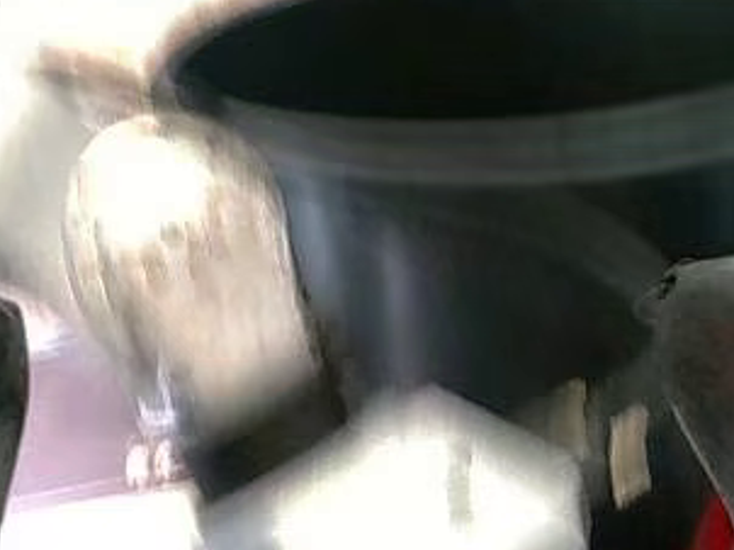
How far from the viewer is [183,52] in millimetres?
425

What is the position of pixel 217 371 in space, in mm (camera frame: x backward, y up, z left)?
(-208, -21, 32)

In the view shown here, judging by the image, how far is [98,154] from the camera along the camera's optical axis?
0.677 ft

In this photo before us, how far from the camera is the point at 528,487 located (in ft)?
0.608

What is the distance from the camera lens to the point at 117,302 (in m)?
0.205

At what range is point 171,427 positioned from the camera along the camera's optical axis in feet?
0.689

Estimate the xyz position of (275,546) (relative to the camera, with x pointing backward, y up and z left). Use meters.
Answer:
(-0.195, -0.054, 0.018)

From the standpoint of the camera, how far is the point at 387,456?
0.645 ft

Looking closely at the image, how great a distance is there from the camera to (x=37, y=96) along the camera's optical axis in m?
0.211

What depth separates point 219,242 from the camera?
8.19 inches

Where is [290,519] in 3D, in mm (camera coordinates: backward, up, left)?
(-197, -49, 15)

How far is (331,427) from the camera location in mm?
213

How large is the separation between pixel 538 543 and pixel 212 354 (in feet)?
0.255
